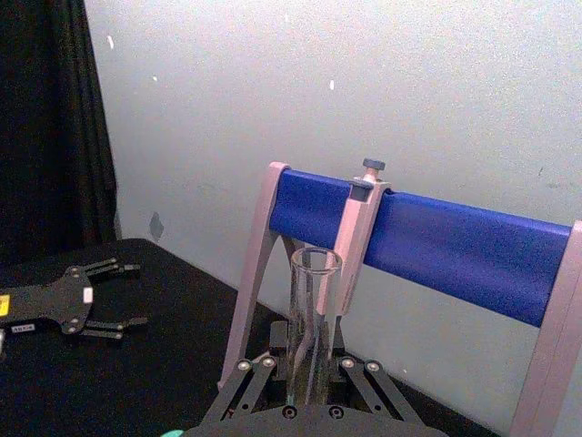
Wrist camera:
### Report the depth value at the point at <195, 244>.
75.3 cm

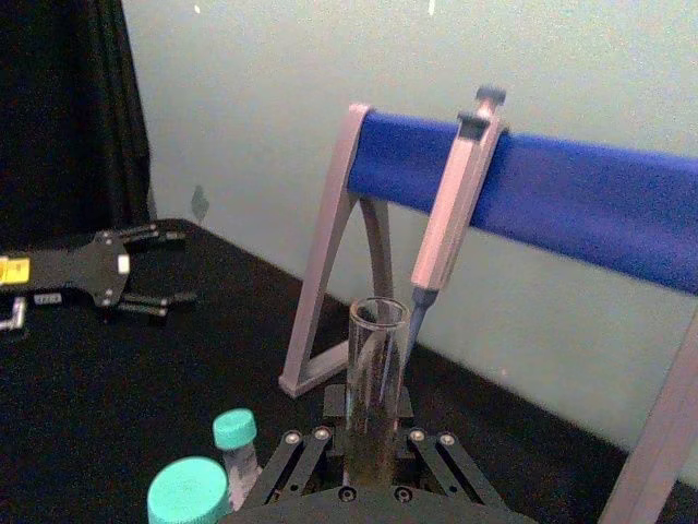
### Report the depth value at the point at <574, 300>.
39.2 cm

